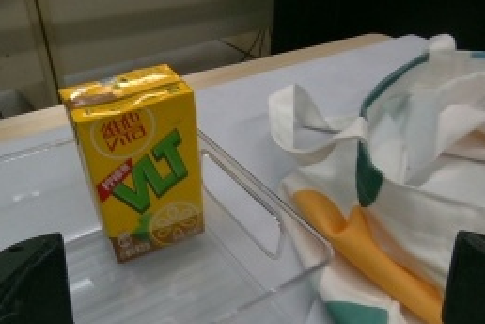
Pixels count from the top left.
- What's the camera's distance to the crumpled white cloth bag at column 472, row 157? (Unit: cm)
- 38.0 centimetres
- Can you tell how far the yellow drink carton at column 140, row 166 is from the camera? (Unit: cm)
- 23.0 centimetres
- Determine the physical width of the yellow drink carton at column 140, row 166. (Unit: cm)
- 6.3 centimetres
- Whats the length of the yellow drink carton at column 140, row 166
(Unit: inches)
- 4.4 inches
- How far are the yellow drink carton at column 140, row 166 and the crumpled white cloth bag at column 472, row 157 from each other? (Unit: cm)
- 32.4 centimetres
